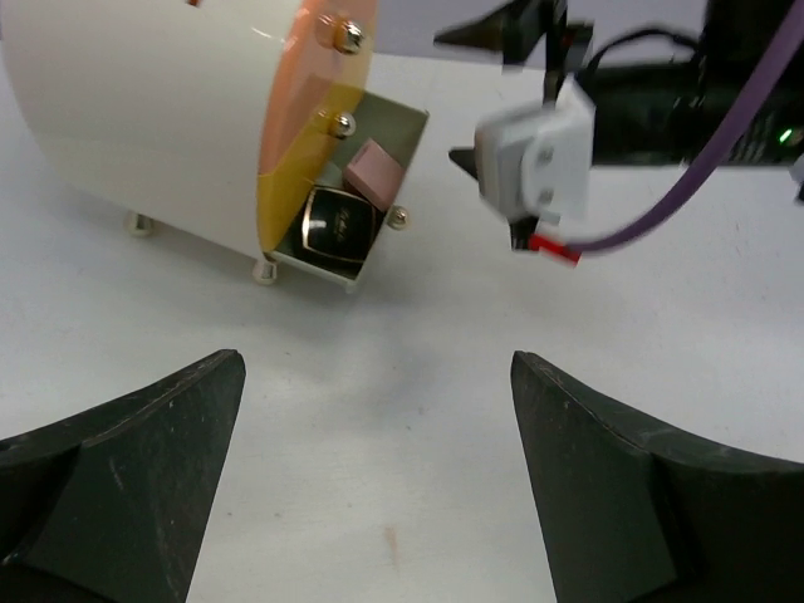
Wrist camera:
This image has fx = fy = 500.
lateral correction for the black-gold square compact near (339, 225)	Left by 41 millimeters
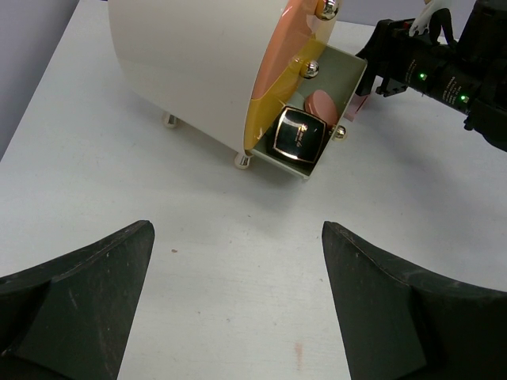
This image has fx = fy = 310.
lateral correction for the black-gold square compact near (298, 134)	Right by 66 millimeters
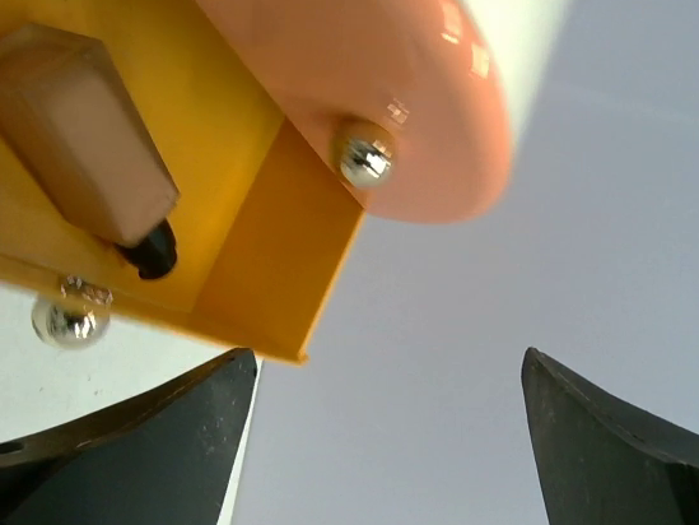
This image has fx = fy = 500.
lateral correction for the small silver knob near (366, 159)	Left by 8 millimeters
